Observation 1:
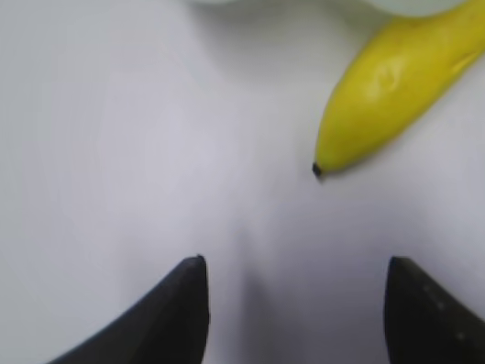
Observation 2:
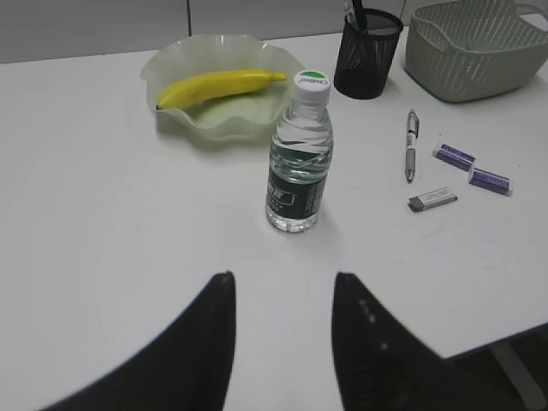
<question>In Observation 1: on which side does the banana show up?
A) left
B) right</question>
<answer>B) right</answer>
